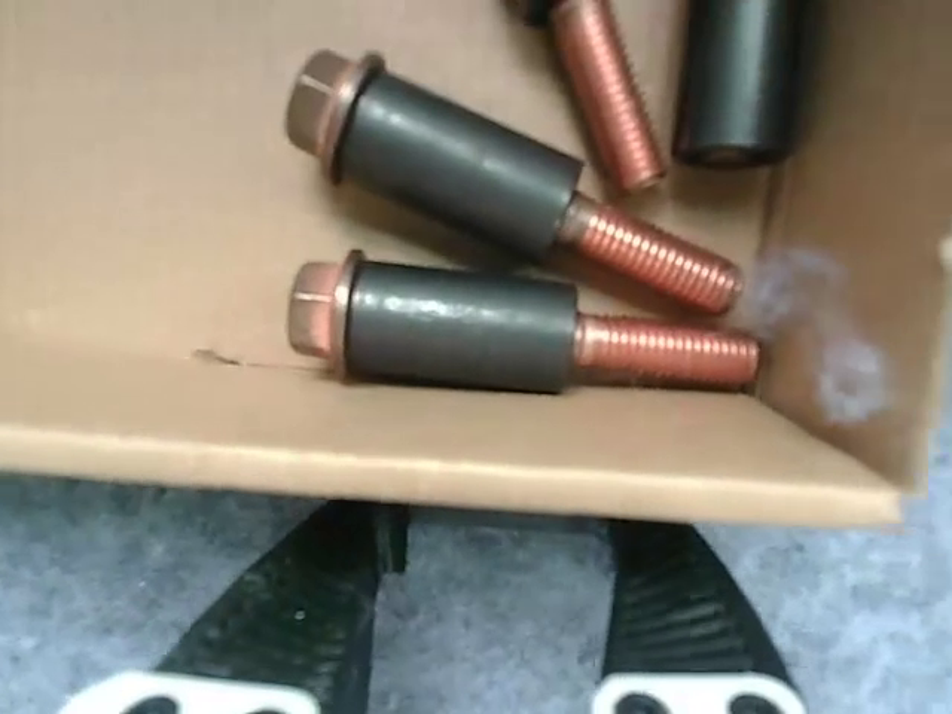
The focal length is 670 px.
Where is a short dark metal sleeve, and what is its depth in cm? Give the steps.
Position in the image: (457, 327)
Endpoints: (350, 318), (572, 338)
Size in pixels = √((572 - 350)² + (338 - 318)²) = 223 px
Real size ≈ 3.3 cm
Distance from the camera = focal length × real size / size in pixels = 670 × 3.3 / 223 = 9.9 cm
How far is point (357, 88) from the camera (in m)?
0.096
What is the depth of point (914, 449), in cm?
7.1
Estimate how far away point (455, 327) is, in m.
0.101
